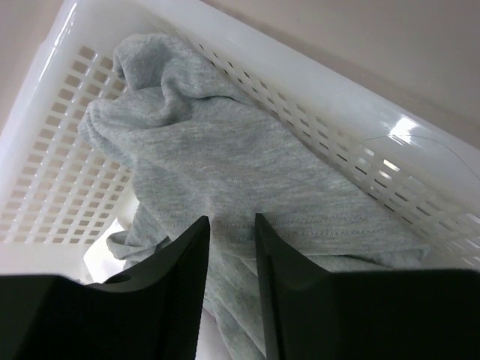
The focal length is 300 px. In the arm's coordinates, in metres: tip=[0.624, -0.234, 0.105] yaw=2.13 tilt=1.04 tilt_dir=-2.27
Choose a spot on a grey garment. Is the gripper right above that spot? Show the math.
Grey garment: at (204, 153)
Where the gripper would land: (234, 220)
Offset right in the image ≈ -0.012 m
Offset up in the image ≈ 0.035 m
Image right, in the arm's axes = (cos(yaw), sin(yaw)) = (cos(2.13), sin(2.13)) = (-0.531, 0.848)
Image up, in the arm's axes = (-sin(yaw), cos(yaw)) = (-0.848, -0.531)
Move = offset right × image right + offset up × image up = -0.012 × (-0.531, 0.848) + 0.035 × (-0.848, -0.531) = (-0.023, -0.029) m
Goal = tip + move = (0.624, -0.234) + (-0.023, -0.029) = (0.601, -0.263) m
Distance to move = √((-0.023)² + (-0.029)²) = 0.037 m
Lined up (within 0.02 m)? 0.037 ≥ 0.02, so no
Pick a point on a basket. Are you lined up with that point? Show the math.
Basket: at (64, 193)
Where the gripper would land: (234, 220)
Offset right in the image ≈ -0.151 m
Offset up in the image ≈ 0.020 m
Image right, in the arm's axes = (cos(yaw), sin(yaw)) = (cos(2.13), sin(2.13)) = (-0.531, 0.848)
Image up, in the arm's axes = (-sin(yaw), cos(yaw)) = (-0.848, -0.531)
Move = offset right × image right + offset up × image up = -0.151 × (-0.531, 0.848) + 0.020 × (-0.848, -0.531) = (0.063, -0.139) m
Goal = tip + move = (0.624, -0.234) + (0.063, -0.139) = (0.687, -0.373) m
Distance to move = √(0.063² + (-0.139)²) = 0.153 m
Lined up (within 0.02 m)? 0.153 ≥ 0.02, so no
